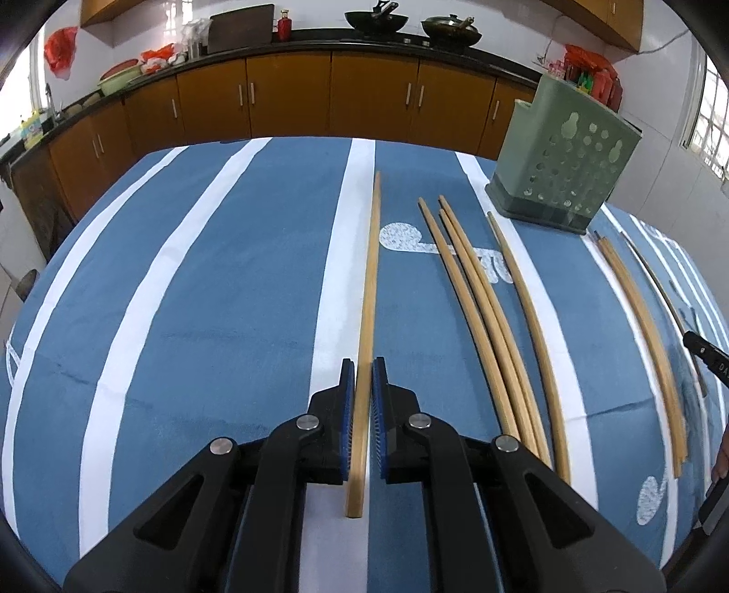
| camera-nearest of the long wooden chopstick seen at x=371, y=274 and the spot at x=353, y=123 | The long wooden chopstick seen at x=371, y=274 |
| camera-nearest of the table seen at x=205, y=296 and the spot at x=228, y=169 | The table seen at x=205, y=296 |
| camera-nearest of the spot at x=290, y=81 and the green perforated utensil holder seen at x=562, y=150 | The green perforated utensil holder seen at x=562, y=150 |
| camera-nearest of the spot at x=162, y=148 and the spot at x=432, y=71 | The spot at x=432, y=71 |
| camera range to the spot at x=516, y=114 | 18.8 cm |
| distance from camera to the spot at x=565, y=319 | 16.7 cm |
